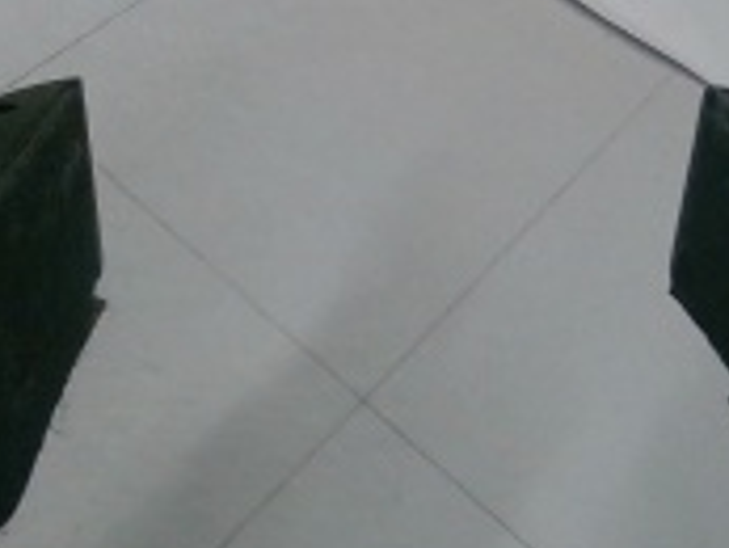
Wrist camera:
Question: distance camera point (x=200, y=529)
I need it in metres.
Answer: 0.137 metres.

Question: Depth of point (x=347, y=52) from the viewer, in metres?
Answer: 0.187 metres.

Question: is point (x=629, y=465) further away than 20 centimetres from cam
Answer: No.

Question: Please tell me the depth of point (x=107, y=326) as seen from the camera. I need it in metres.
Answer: 0.151 metres.

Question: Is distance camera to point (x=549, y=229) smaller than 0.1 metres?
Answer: No.

